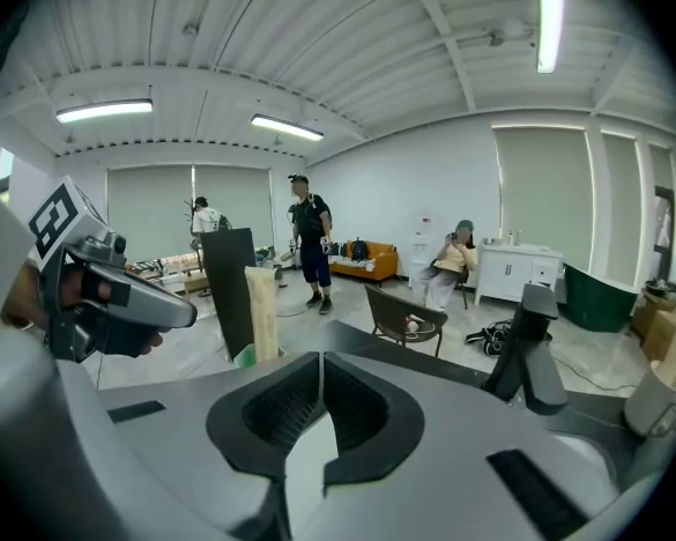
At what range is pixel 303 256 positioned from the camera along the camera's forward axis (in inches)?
82.89

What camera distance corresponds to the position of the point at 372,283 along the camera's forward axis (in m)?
3.06

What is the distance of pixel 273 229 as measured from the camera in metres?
3.96

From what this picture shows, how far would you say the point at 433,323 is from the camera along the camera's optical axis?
0.87 meters

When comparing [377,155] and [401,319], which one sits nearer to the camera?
[401,319]

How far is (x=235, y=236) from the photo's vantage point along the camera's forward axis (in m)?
1.11

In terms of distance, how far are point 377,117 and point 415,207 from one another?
1688mm

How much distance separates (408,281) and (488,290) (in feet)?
4.49

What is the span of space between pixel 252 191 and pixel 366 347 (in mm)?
4160

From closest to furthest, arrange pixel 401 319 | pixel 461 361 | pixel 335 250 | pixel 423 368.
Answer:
pixel 423 368 → pixel 401 319 → pixel 461 361 → pixel 335 250

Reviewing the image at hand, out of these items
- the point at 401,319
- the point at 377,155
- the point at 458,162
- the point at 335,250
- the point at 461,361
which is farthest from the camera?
the point at 335,250

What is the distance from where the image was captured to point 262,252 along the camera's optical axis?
3.42 m

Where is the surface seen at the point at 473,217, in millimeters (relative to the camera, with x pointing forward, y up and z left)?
(2207, 767, -2023)

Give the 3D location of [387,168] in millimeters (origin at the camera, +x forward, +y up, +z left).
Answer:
(2880, 1865, -930)

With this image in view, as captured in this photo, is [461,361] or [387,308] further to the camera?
[461,361]

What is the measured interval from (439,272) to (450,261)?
192 mm

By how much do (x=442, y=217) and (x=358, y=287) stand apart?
1762 millimetres

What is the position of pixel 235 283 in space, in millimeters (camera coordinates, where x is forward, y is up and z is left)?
(1172, -102, 761)

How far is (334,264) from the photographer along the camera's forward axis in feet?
11.18

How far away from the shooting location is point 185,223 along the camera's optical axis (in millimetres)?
2663

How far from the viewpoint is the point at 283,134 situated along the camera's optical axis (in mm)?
2772

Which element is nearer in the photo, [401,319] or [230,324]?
[401,319]

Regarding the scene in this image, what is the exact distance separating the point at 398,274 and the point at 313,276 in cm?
175.9
